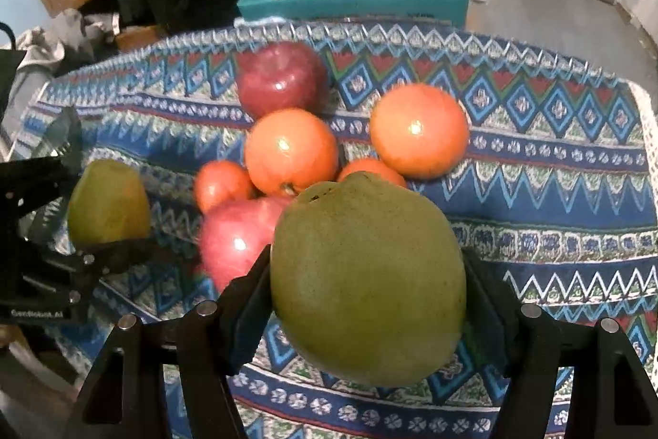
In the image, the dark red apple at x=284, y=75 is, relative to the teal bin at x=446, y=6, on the left.
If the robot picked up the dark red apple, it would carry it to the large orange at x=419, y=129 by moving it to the right in the frame.
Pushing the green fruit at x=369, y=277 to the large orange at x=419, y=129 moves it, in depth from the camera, farther
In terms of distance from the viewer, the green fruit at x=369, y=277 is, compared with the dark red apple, closer.
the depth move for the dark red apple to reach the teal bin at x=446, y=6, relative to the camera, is farther
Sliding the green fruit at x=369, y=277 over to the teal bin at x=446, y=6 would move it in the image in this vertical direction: up.
